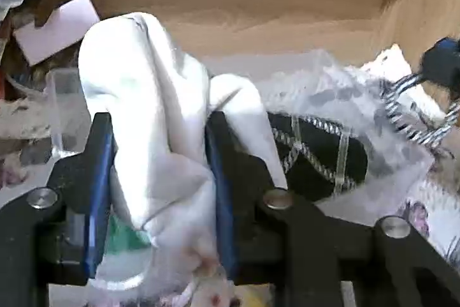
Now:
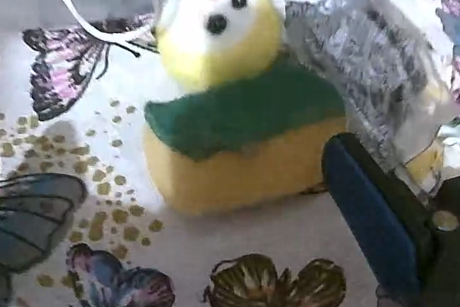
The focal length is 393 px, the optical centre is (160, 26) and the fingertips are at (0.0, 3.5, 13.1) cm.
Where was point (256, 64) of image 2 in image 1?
out of view
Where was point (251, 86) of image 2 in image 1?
out of view
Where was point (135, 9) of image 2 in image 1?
[160, 290]
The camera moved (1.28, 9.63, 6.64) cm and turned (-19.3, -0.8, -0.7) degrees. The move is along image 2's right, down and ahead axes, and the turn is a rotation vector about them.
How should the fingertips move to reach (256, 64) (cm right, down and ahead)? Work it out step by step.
Same point in image 1: out of view, so can't triangulate
Depth ≈ 13.8 cm
Right of the camera = (x − centre x) × depth ÷ focal length = (256 − 160) × 13.8 ÷ 393 = 3.4 cm
Down from the camera = (y − centre y) × depth ÷ focal length = (64 − 26) × 13.8 ÷ 393 = 1.3 cm
From the fingertips = (right, down, depth) − fingertips = (3.4, 1.3, 13.8) − (0.0, 3.5, 13.1) = (3.4, -2.2, 0.7) cm
Would closing now pinch that exact spot? no
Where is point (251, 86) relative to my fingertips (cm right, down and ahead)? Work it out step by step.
Same point in image 1: out of view, so can't triangulate
Depth ≈ 12.9 cm
Right of the camera = (x − centre x) × depth ÷ focal length = (251 − 160) × 12.9 ÷ 393 = 3.0 cm
Down from the camera = (y − centre y) × depth ÷ focal length = (86 − 26) × 12.9 ÷ 393 = 2.0 cm
From the fingertips = (right, down, depth) − fingertips = (3.0, 2.0, 12.9) − (0.0, 3.5, 13.1) = (3.0, -1.5, -0.2) cm
Would closing now pinch that exact spot? maybe
